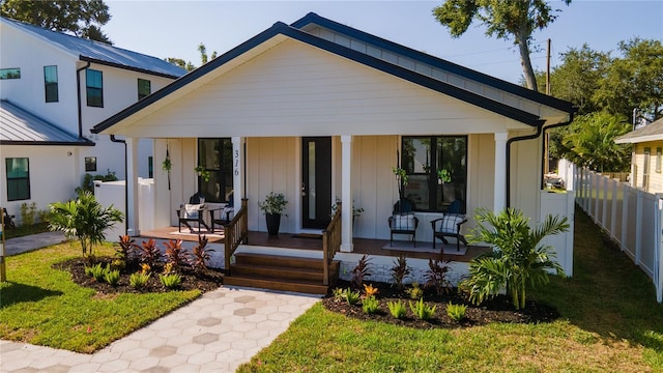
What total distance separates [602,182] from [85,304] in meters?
13.1

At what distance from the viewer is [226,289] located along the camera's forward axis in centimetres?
782

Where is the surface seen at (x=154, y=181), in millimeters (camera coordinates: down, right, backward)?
(-116, -4401, -11062)

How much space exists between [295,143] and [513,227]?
522 centimetres

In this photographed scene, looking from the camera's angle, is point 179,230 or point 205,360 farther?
point 179,230

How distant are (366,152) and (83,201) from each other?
19.0 feet

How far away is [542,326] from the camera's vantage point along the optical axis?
19.2ft

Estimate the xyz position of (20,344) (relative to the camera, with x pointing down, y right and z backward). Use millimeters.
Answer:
(1972, -3886, -5543)

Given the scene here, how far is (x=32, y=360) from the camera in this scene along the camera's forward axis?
201 inches

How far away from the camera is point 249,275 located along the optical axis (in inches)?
324

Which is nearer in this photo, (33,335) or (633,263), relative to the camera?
(33,335)

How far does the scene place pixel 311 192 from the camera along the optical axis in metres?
10.0

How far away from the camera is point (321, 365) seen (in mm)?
4832

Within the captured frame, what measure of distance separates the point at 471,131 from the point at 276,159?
467 cm

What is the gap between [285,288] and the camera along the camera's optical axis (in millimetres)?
7648

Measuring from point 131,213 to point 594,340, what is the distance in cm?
909

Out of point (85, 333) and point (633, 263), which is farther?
point (633, 263)

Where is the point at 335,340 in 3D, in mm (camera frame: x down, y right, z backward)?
(1891, 45, -5457)

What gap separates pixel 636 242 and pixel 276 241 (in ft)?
23.5

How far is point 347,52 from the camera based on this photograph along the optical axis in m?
7.65

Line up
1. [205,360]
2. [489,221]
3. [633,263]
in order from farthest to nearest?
[633,263] > [489,221] > [205,360]

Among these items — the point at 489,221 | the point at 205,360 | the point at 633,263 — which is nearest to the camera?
the point at 205,360

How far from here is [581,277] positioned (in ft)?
27.1
